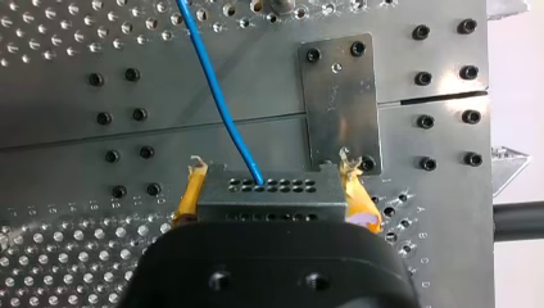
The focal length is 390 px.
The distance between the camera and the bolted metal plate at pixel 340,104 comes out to two hundred eighty-nine millimetres.
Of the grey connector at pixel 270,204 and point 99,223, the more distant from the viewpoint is point 99,223.
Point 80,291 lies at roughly three hundred forty-eight millimetres from the camera.
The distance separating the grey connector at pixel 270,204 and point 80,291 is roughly three hundred fourteen millimetres.
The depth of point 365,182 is three hundred four millimetres.
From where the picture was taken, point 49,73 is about three hundred twelve millimetres away.
